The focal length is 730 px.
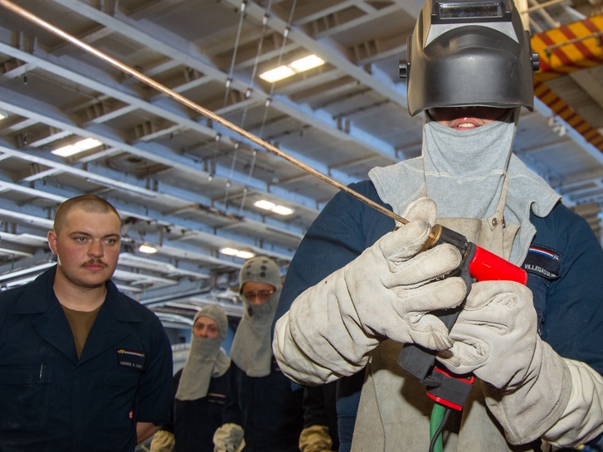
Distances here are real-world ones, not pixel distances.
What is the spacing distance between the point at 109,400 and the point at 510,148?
2.06m

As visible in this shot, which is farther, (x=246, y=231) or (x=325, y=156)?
(x=246, y=231)

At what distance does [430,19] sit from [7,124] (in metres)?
10.3

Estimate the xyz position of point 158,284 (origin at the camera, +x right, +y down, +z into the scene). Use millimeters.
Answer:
(-4058, 1651, 21077)

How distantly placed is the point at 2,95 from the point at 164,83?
2154 millimetres

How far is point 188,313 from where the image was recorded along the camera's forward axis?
2411cm

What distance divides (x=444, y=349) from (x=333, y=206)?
0.67 metres

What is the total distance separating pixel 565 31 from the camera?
6411 millimetres

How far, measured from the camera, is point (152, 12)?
8611 mm

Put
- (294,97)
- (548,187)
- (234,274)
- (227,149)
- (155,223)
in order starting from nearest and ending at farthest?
(548,187) → (294,97) → (227,149) → (155,223) → (234,274)

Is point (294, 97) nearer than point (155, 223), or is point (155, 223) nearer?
point (294, 97)

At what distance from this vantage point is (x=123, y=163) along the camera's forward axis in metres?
13.4

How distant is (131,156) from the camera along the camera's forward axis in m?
13.0

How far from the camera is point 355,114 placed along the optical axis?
38.5ft

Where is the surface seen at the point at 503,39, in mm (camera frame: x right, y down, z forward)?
(552, -509, 1946)

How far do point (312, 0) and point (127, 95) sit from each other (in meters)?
3.11

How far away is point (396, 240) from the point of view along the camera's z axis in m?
1.35

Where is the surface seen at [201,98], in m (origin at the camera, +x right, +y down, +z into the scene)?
(-1.51, -1.93, 11.06)

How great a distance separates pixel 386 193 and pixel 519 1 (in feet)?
11.4

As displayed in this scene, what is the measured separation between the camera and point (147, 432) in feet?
11.6

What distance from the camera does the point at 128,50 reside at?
9671mm

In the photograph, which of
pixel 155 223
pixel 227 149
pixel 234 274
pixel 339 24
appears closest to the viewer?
pixel 339 24

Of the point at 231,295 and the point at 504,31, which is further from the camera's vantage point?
the point at 231,295
